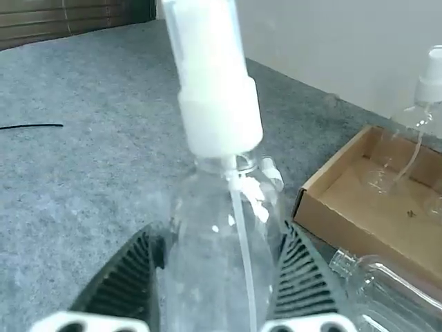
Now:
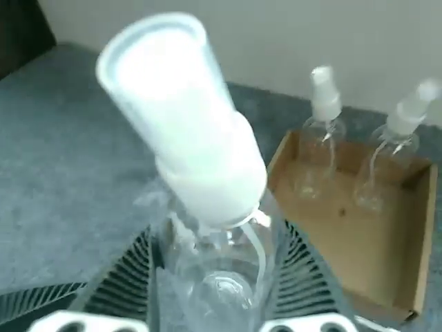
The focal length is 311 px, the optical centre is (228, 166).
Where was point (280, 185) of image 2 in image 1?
[347, 175]
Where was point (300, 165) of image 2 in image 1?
[371, 164]
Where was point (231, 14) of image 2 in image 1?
[337, 16]
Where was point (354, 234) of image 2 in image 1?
[420, 238]
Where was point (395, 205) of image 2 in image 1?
out of view
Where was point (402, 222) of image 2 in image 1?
out of view
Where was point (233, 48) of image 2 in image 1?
[327, 50]
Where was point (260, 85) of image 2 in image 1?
[341, 92]
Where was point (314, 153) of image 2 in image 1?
[396, 147]
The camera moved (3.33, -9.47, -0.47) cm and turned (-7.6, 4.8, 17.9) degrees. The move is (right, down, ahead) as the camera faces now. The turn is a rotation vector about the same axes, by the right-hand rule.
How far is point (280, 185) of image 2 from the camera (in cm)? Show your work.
Match in image 1: (347, 175)
Lens distortion: small
Corrected for the turn = (347, 175) rotated by (7.6, -4.8, -17.9) degrees = (310, 102)
Disparity in y = 102 - 185 = -83 px
Pixels from centre = 102 - 166 = -64 px
Depth = (focal length * move down - pixels from centre * move ahead) / disparity = (311 * (-9.47) - (-64) * (-0.47)) / (-83) = (-2945.17 - 30.08) / (-83) = -2975.25 / (-83) = 35.8 cm
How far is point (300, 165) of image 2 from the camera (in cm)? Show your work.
Match in image 1: (371, 164)
Lens distortion: small
Corrected for the turn = (371, 164) rotated by (7.6, -4.8, -17.9) degrees = (330, 84)
Disparity in y = 84 - 165 = -81 px
Pixels from centre = 84 - 166 = -82 px
Depth = (focal length * move down - pixels from centre * move ahead) / disparity = (311 * (-9.47) - (-82) * (-0.47)) / (-81) = (-2945.17 - 38.54) / (-81) = -2983.71 / (-81) = 36.8 cm
